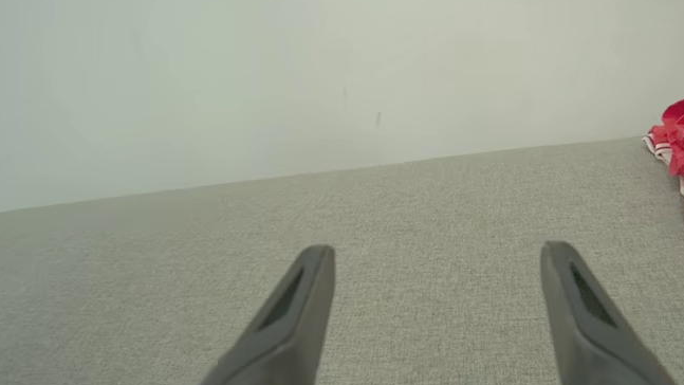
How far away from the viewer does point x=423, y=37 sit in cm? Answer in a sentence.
The photo places point x=423, y=37 at a depth of 60.2 cm.
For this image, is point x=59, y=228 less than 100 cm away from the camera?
yes
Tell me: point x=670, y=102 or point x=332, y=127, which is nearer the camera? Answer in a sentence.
Weighing point x=670, y=102 against point x=332, y=127 for camera distance, the nearer is point x=670, y=102.
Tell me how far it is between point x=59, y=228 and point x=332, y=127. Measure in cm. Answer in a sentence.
Point x=59, y=228 and point x=332, y=127 sit about 30.6 cm from each other.
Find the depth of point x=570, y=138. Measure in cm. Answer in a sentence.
Point x=570, y=138 appears at a camera distance of 59.7 cm.
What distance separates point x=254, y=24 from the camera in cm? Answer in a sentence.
In camera coordinates, point x=254, y=24 has a depth of 64.9 cm.
